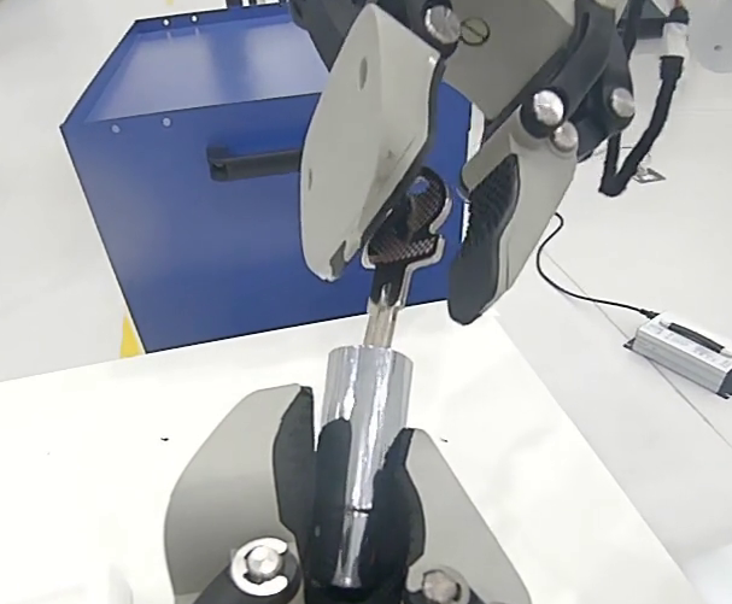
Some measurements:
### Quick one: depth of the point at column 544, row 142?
Around 15 cm.

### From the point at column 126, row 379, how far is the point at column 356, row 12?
Looks like 53 cm.

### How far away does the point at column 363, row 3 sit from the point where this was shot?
15 cm, roughly.

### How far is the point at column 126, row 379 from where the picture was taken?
About 60 cm from the camera.

